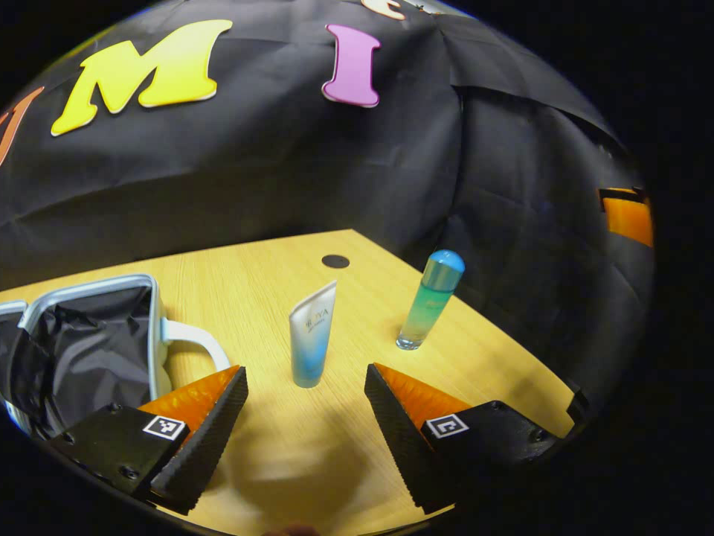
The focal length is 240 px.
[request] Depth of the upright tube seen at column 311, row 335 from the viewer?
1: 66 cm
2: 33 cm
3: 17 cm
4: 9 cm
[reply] 3
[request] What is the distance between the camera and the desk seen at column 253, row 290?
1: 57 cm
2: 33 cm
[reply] 2
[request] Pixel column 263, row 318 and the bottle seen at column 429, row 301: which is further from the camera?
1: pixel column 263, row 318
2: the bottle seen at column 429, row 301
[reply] 1
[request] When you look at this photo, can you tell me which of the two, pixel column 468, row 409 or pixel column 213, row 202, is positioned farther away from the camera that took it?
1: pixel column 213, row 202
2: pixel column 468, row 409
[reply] 1
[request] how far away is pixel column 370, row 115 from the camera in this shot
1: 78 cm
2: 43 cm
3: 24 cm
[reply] 2
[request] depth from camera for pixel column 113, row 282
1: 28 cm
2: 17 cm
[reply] 2
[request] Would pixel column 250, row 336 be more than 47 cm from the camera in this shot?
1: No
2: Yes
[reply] 1
